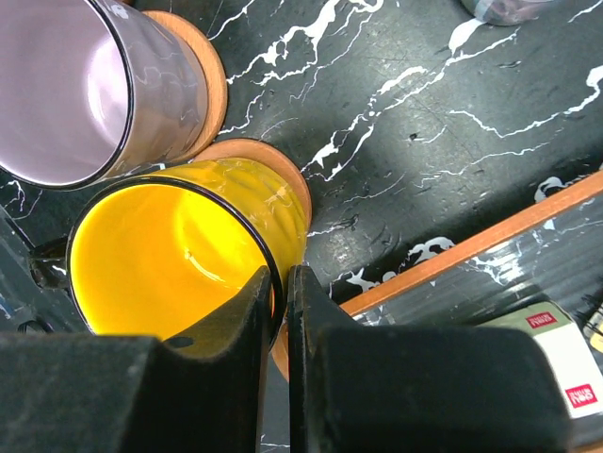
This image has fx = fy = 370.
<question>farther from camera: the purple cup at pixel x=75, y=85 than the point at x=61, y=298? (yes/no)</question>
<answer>No.</answer>
